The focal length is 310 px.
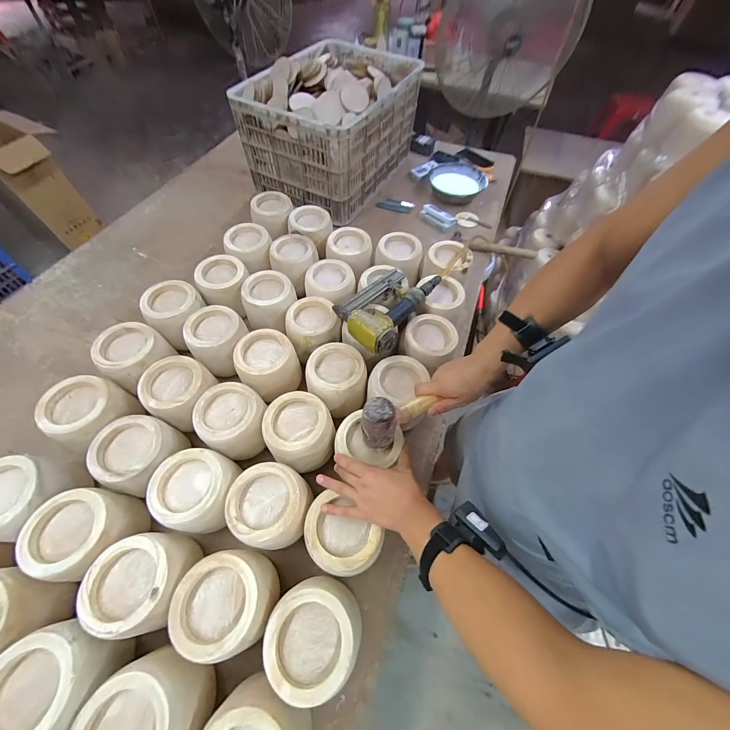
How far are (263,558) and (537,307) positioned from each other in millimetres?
604

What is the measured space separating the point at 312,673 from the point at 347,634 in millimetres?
63

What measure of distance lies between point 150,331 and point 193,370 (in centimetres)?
15.2

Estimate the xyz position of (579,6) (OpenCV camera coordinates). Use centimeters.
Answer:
(67.5, -112.8, 97.1)

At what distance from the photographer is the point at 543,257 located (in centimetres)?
120.3

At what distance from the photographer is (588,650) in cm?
24.7

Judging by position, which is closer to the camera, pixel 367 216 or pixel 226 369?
pixel 226 369

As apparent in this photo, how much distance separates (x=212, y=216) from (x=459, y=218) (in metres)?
0.830

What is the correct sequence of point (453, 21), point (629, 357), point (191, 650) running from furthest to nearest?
1. point (453, 21)
2. point (191, 650)
3. point (629, 357)

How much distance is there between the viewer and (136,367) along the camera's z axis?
0.628 metres

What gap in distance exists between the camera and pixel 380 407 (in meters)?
0.498

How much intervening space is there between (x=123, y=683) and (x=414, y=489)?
439 millimetres

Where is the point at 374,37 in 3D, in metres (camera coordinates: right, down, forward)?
(0.045, -1.572, 1.479)

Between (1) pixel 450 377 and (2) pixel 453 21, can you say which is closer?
(1) pixel 450 377

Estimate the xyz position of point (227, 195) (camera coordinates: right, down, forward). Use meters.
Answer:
(-0.491, -0.605, 1.099)

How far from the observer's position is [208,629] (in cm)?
43.2

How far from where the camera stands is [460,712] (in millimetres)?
900

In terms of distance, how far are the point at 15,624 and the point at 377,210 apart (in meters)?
1.228

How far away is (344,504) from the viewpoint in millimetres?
512

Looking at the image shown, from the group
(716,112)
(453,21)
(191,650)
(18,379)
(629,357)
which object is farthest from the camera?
(453,21)

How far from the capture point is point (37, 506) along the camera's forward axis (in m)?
0.491

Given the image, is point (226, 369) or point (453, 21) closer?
point (226, 369)

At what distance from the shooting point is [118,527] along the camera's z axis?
50.0 centimetres
